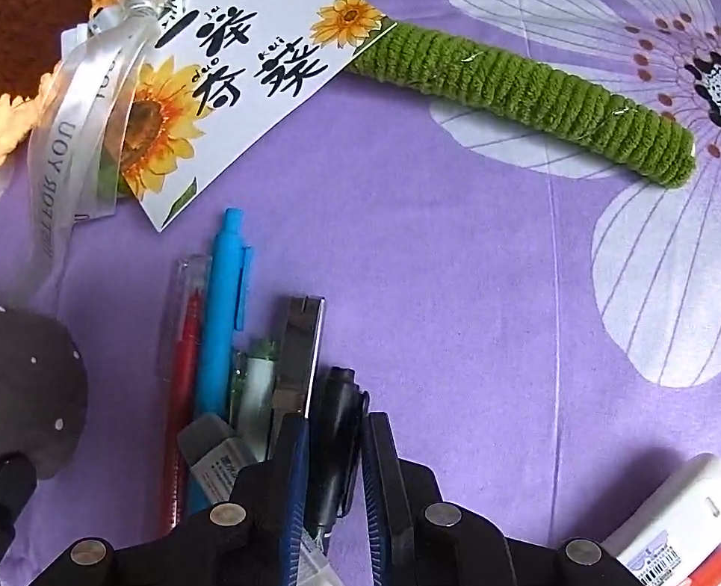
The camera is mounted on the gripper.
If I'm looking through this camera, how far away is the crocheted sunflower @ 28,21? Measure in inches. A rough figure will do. 6 inches.
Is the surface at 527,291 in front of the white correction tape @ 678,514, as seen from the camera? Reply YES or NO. NO.
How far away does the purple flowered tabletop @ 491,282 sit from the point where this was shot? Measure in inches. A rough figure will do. 5 inches.
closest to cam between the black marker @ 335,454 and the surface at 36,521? The black marker @ 335,454.
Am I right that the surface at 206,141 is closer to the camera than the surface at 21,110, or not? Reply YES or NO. YES.
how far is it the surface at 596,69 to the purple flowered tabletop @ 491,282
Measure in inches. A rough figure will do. 4 inches.
